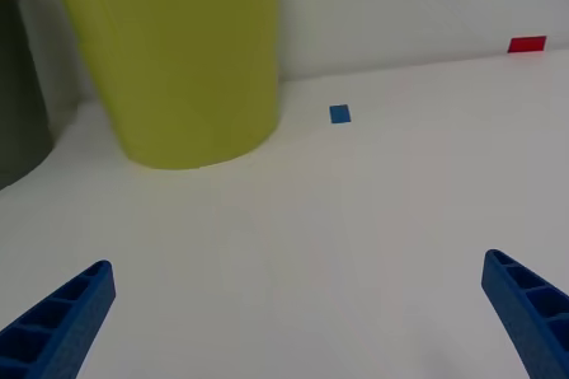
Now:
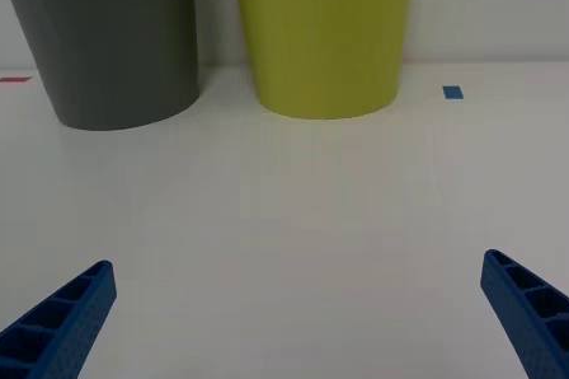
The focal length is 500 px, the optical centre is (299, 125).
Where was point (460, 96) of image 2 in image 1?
[347, 118]
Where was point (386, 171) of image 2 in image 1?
[261, 233]
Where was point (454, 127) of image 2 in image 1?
[339, 162]
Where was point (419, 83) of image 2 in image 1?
[305, 104]
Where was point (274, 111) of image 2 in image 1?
[139, 160]
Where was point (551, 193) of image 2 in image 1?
[443, 243]
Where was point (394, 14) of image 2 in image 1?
[260, 41]
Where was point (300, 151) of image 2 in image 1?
[163, 217]
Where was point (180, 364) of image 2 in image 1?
out of view
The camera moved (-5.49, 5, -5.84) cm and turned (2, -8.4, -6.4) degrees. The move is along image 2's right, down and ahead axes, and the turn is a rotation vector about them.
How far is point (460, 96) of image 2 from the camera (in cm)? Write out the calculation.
Match in image 1: (347, 118)
Lens distortion: small
Corrected for the turn = (347, 118) rotated by (-2, 8.4, 6.4) degrees = (422, 145)
Shift in y = 145 - 96 = 49 px
Pixels from centre = 145 - 125 = 20 px
Depth = (focal length * move down - pixels from centre * move ahead) / shift = (500 * 5 - 20 * (-5.84)) / 49 = (2500 - (-116.8)) / 49 = 2616.8 / 49 = 53.4 cm
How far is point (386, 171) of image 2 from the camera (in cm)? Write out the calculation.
Match in image 1: (261, 233)
Lens distortion: small
Corrected for the turn = (261, 233) rotated by (-2, 8.4, 6.4) degrees = (321, 250)
Shift in y = 250 - 171 = 79 px
Pixels from centre = 250 - 125 = 125 px
Depth = (focal length * move down - pixels from centre * move ahead) / shift = (500 * 5 - 125 * (-5.84)) / 79 = (2500 - (-730)) / 79 = 3230 / 79 = 40.9 cm
